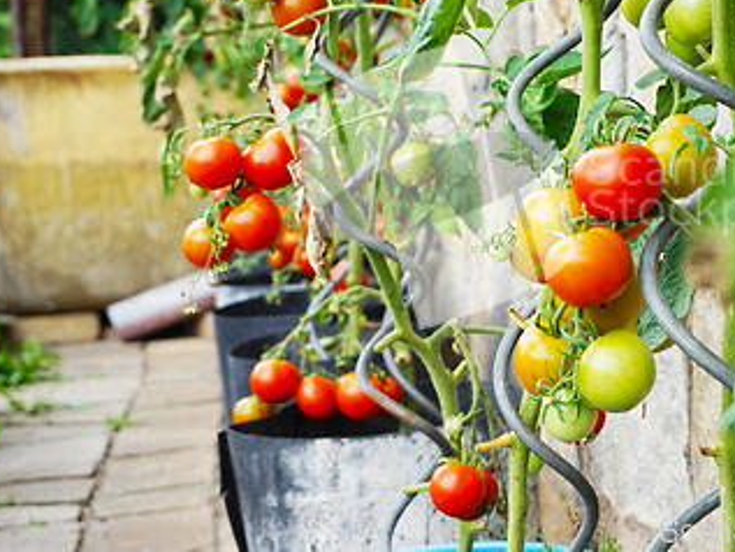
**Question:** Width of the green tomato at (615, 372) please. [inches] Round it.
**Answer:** Around 2 inches

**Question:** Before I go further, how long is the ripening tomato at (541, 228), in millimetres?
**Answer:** Around 71 millimetres

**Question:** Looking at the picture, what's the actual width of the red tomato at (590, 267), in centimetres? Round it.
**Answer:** Around 6 centimetres

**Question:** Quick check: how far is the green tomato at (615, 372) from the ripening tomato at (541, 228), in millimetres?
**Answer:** Around 134 millimetres

